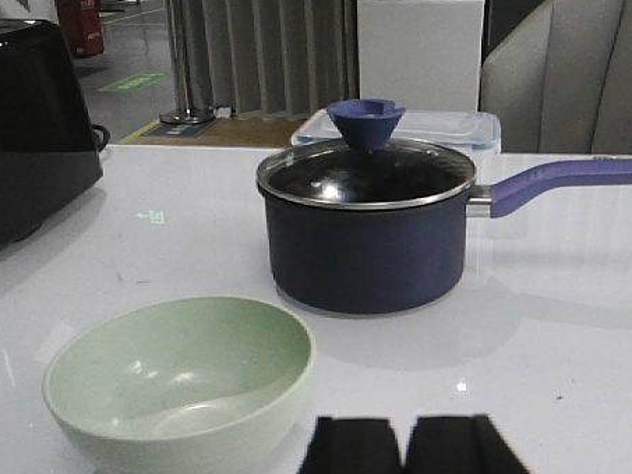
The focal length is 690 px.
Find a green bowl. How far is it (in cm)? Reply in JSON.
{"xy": [179, 385], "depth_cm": 44.7}
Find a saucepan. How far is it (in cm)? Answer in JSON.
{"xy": [367, 222], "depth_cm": 48.2}
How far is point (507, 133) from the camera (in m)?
1.59
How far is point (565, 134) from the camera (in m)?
1.60
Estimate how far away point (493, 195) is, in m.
0.55
